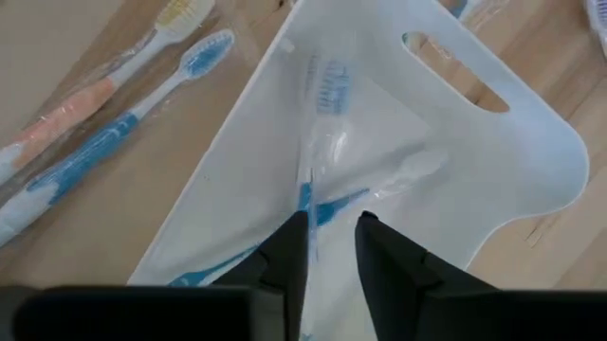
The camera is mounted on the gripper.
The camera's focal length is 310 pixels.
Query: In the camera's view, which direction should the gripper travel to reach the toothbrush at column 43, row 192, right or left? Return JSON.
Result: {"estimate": "left"}
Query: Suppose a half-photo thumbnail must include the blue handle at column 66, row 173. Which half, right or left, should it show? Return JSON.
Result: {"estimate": "left"}
